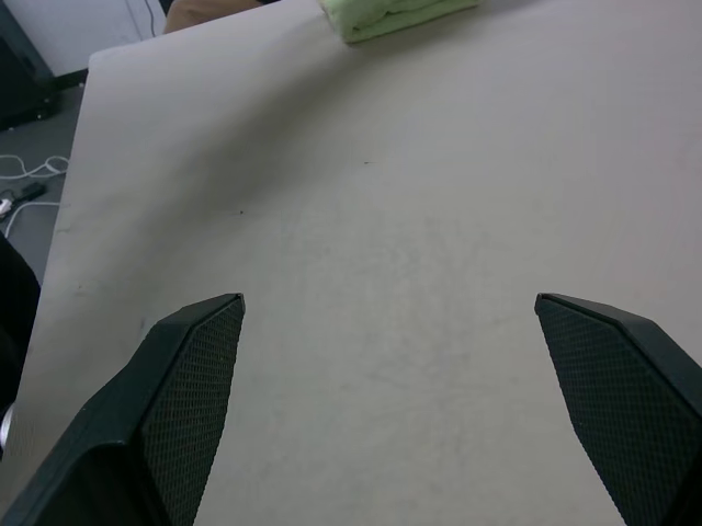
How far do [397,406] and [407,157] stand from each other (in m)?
0.177

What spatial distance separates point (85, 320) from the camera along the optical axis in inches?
9.85

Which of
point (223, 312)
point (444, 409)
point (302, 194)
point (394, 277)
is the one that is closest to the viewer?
point (223, 312)

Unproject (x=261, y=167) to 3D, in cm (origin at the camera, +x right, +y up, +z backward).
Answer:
(-6.2, 7.1, -32.2)

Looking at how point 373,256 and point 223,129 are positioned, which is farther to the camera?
point 223,129

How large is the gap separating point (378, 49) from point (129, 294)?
0.331 m

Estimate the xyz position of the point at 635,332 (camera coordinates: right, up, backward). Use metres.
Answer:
(0.049, -0.012, -0.072)

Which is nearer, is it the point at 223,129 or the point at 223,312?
the point at 223,312

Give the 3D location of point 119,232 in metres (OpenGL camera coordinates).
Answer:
(-0.157, 0.021, -0.300)

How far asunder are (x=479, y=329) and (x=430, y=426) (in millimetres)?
50

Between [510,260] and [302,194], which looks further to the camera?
[302,194]

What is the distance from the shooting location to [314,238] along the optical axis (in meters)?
0.262

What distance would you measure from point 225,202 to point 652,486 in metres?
0.280

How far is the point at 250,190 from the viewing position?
0.305m

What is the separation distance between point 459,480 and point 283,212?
0.614 ft

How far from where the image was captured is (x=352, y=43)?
45.2 centimetres

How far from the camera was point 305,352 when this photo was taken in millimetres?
212

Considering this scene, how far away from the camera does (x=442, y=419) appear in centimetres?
17.4

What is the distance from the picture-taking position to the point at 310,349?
0.697ft

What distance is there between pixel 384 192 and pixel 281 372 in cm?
13.2

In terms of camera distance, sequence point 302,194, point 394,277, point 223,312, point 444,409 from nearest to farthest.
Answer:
point 223,312
point 444,409
point 394,277
point 302,194

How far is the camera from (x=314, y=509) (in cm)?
16.7

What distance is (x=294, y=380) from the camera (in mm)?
203
